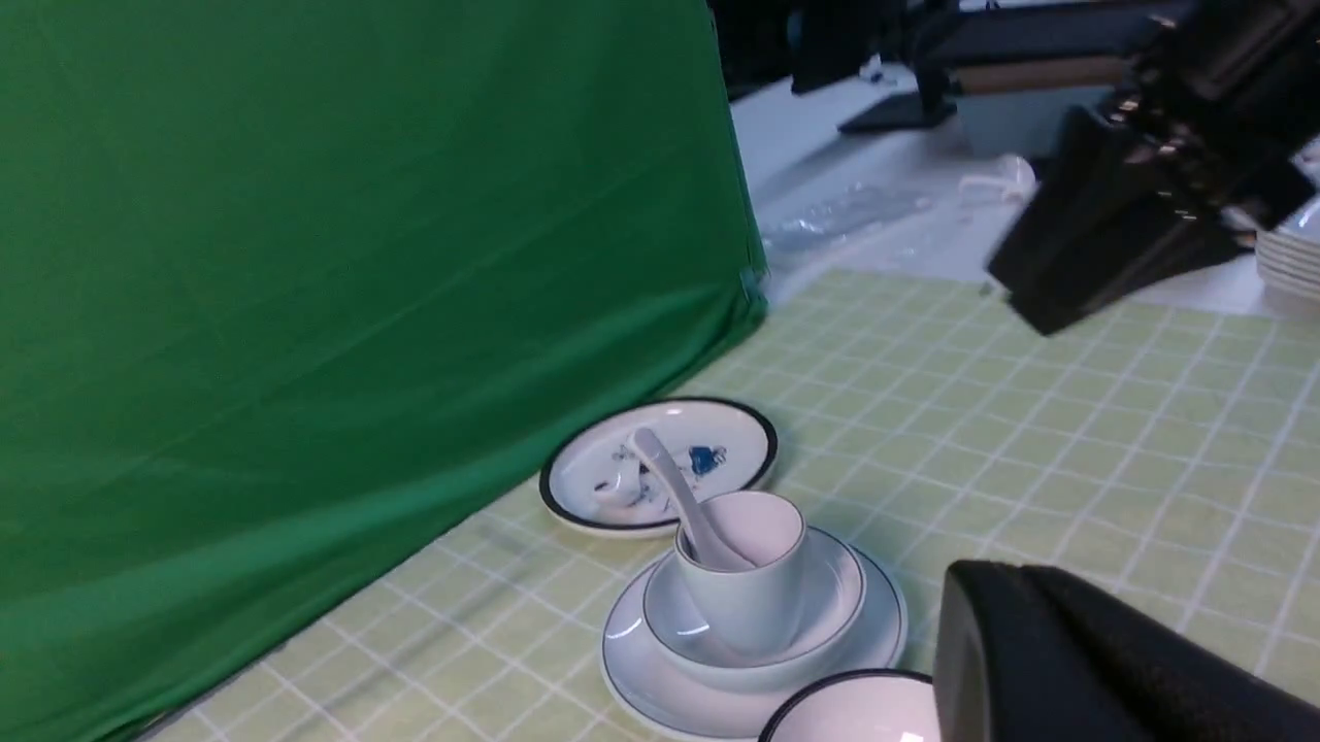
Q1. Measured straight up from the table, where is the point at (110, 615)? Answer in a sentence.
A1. It's 7.6 cm up.

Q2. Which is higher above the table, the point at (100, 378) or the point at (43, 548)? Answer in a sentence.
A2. The point at (100, 378) is higher.

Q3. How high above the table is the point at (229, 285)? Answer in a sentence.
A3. It's 23.6 cm up.

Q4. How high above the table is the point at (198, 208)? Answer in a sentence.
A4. It's 28.7 cm up.

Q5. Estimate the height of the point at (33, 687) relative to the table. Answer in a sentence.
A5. Its height is 6.2 cm.

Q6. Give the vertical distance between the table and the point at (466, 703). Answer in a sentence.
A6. It's 0.0 cm up.

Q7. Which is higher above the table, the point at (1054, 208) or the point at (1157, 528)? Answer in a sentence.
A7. The point at (1054, 208) is higher.

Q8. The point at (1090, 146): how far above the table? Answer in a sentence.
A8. Its height is 28.7 cm.

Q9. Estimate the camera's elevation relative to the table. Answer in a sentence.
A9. It's 40.3 cm up.

